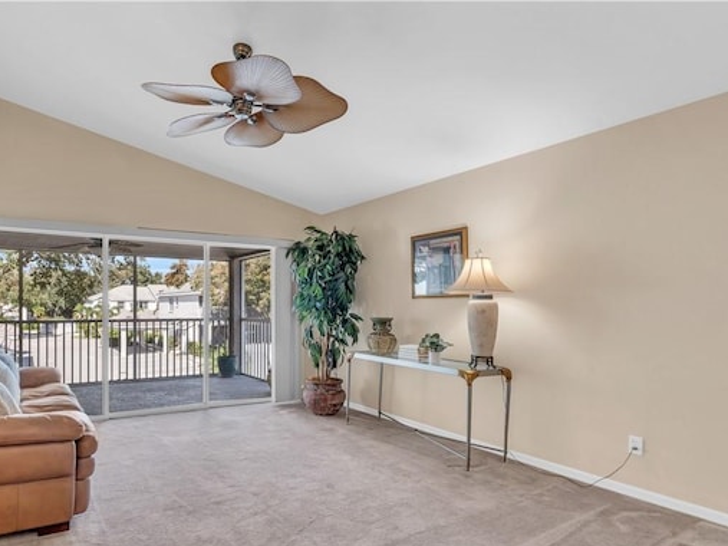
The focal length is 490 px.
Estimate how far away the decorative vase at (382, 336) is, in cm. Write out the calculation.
Endpoints: (382, 316), (382, 356)
Physical size ≈ 37.1 cm
Apparent size = 356 − 316 = 40 px
Depth = focal length × physical size / apparent size = 490 × 37.1 / 40 = 454.5 cm
